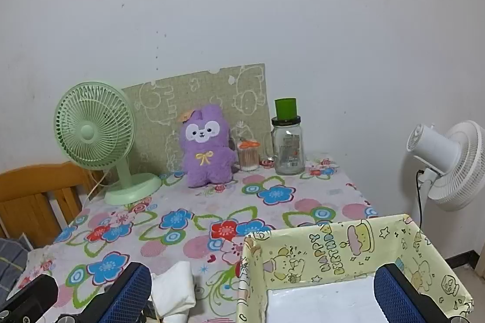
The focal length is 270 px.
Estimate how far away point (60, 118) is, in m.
0.48
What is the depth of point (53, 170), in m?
0.72
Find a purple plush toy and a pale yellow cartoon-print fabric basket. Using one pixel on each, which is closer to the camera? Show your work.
Purple plush toy: pixel (209, 160), depth ≈ 65.0 cm
Pale yellow cartoon-print fabric basket: pixel (335, 251), depth ≈ 29.7 cm
Depths: 29.7 < 65.0
Closer to the camera: pale yellow cartoon-print fabric basket
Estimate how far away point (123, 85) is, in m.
0.68
